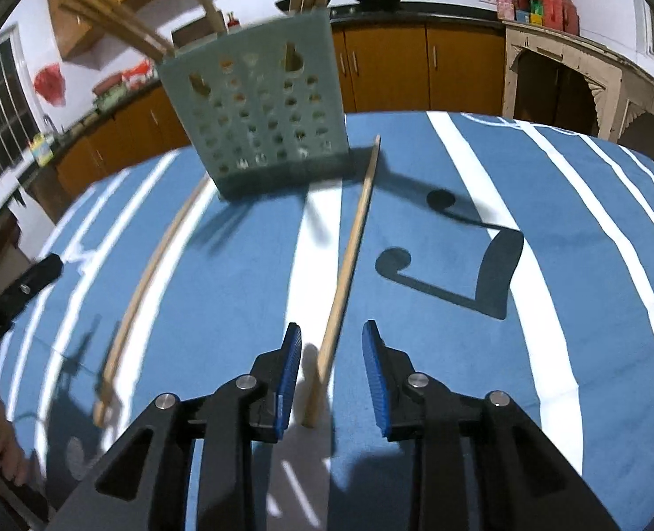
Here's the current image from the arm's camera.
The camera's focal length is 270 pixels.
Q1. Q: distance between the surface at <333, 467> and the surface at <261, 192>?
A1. About 22.2 cm

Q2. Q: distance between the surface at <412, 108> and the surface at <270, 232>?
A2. About 135.4 cm

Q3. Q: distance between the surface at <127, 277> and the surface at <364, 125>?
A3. About 30.7 cm

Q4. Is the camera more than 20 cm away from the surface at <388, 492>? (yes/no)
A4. No

